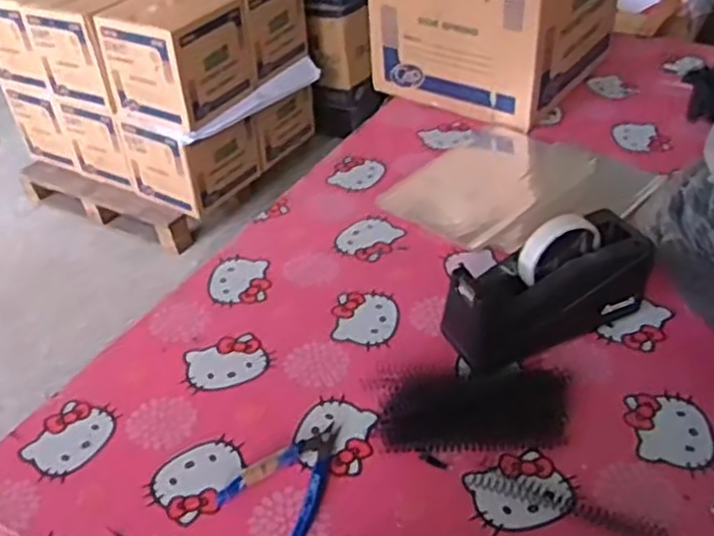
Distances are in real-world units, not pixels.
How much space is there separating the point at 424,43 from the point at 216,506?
2.489 ft

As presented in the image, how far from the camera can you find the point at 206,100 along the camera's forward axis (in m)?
2.154

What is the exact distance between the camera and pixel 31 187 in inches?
106.92

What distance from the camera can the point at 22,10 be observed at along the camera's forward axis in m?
2.222

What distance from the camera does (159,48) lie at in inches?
79.11

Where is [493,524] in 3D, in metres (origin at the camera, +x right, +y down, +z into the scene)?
(0.112, 0.210, 0.602)

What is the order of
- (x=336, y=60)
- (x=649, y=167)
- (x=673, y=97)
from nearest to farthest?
(x=649, y=167) → (x=673, y=97) → (x=336, y=60)

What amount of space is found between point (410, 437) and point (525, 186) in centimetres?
63.5

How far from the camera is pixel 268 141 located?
2.555 metres

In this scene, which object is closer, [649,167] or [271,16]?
[649,167]

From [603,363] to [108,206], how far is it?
83.16 inches

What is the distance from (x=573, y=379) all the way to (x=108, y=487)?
0.441 meters

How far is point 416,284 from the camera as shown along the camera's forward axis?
83.9 centimetres

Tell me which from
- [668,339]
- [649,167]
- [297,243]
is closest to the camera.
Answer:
[668,339]

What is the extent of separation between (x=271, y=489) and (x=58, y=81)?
208.6cm

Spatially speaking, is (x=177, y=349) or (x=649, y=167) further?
(x=649, y=167)

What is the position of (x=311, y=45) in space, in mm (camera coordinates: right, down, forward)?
(-163, -797, 2632)

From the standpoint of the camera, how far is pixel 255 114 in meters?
2.414

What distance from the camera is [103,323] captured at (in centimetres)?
222.1

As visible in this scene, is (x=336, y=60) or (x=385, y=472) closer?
(x=385, y=472)

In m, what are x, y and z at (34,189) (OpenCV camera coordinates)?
(-1.187, -0.289, 2.706)

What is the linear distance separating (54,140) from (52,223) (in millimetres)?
298

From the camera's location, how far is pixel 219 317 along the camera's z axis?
816 millimetres
